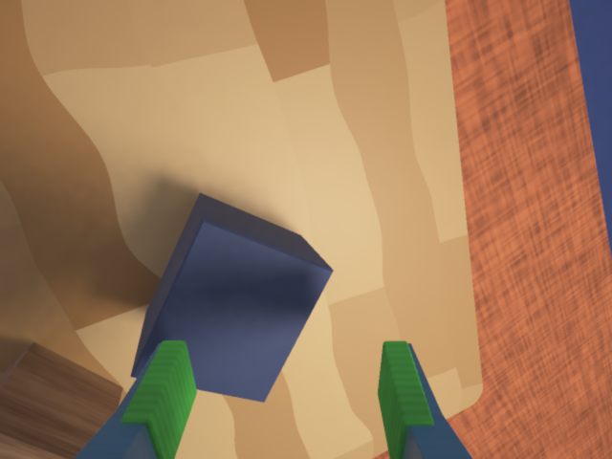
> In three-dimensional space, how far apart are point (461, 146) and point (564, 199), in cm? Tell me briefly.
Point (564, 199) lies at a distance from point (461, 146) of about 10.8 centimetres.
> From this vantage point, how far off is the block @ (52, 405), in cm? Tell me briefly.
The block @ (52, 405) is at a depth of 15.9 centimetres.
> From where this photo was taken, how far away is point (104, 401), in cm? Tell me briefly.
The depth of point (104, 401) is 18.3 centimetres.
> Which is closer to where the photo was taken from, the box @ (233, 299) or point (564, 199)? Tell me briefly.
Measured from the camera, the closer of the box @ (233, 299) and point (564, 199) is the box @ (233, 299).
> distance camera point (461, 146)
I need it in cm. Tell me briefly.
In this image, the depth of point (461, 146) is roughly 22.1 centimetres.
